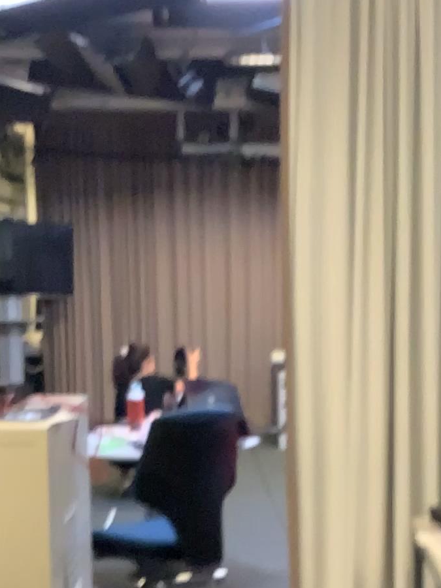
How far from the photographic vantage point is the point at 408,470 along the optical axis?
10.7ft

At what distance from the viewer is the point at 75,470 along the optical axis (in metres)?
2.85

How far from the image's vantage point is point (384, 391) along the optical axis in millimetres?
3256

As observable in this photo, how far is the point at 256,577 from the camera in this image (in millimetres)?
4791

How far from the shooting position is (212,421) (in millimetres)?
3796

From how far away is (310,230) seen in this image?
324cm

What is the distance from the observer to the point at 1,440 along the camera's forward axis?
250cm

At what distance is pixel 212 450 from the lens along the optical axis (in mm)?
3787

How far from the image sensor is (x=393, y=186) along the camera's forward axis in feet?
10.6
